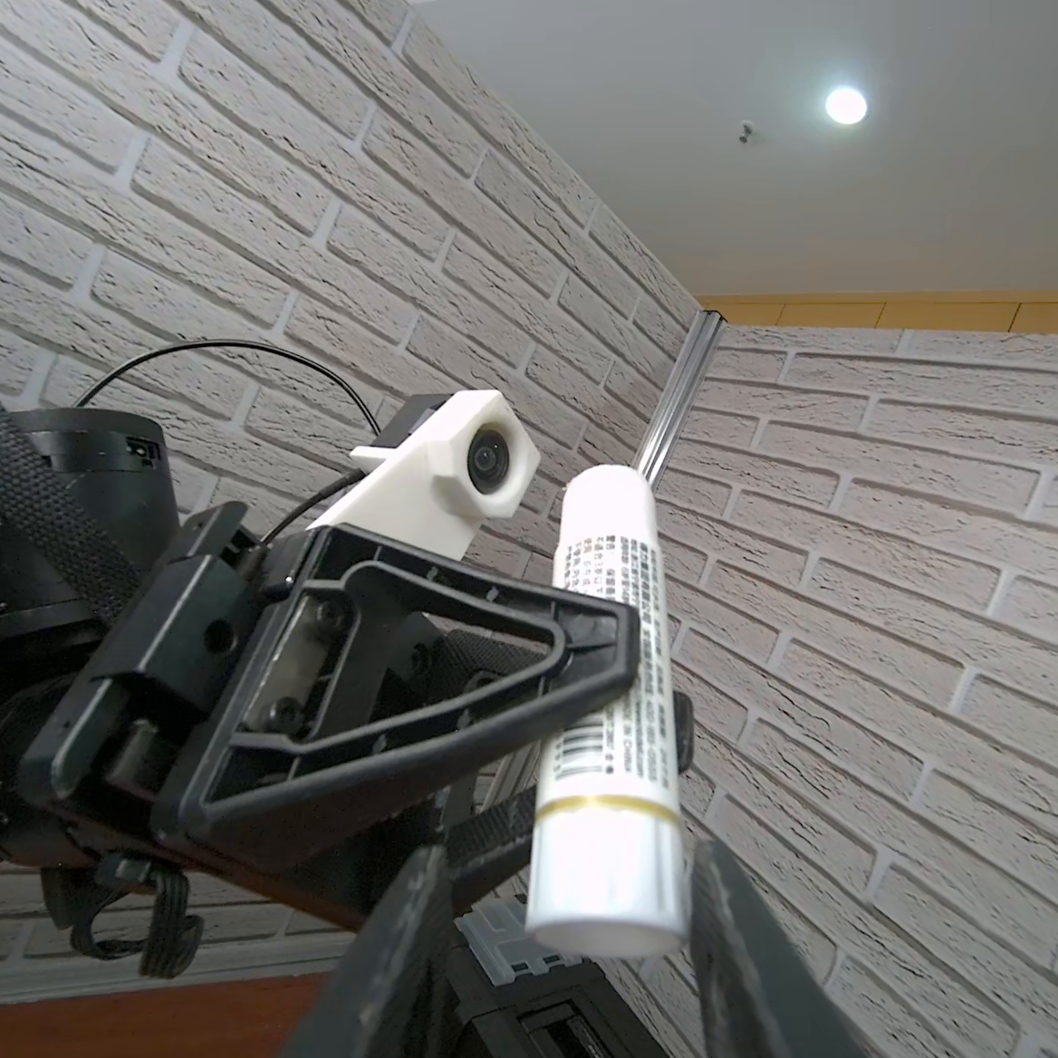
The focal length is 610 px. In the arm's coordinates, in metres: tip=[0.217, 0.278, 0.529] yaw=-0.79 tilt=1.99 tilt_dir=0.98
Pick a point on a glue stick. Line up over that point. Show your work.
Glue stick: pixel (607, 903)
Going straight down, the gripper lands at: (577, 880)
Error right in the image ≈ 0.004 m
Error up in the image ≈ -0.006 m
Image right, in the arm's axes = (cos(yaw), sin(yaw)) = (cos(-0.79), sin(-0.79)) = (0.704, -0.710)
Image up, in the arm's axes = (-sin(yaw), cos(yaw)) = (0.710, 0.704)
Move = error right * image right + error up * image up = 0.004 * (0.704, -0.710) + (-0.006) * (0.710, 0.704) = (-0.001, -0.007) m
New position = tip + move = (0.217, 0.278) + (-0.001, -0.007) = (0.216, 0.271) m
Length of the move = sqrt((-0.001)^2 + (-0.007)^2) = 0.007 m
Lined up before the move (within 0.02 m)? 0.007 < 0.02, so yes
